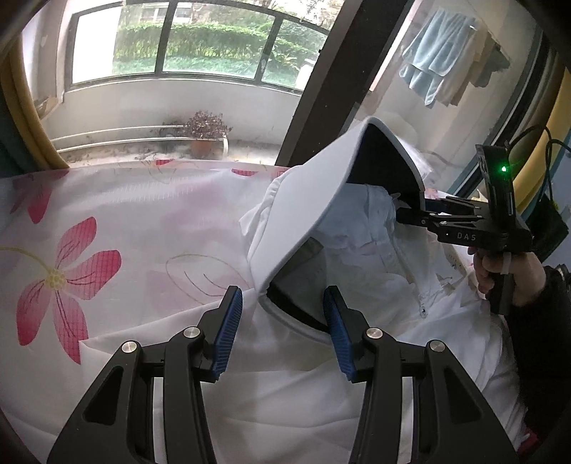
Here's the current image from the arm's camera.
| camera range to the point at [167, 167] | 18.3 centimetres |
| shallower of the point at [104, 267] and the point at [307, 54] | The point at [104, 267] |
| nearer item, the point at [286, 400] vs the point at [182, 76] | The point at [286, 400] |
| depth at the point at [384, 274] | 16.9 centimetres |
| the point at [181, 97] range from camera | 116.5 centimetres |
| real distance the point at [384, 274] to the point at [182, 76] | 164.1 centimetres |
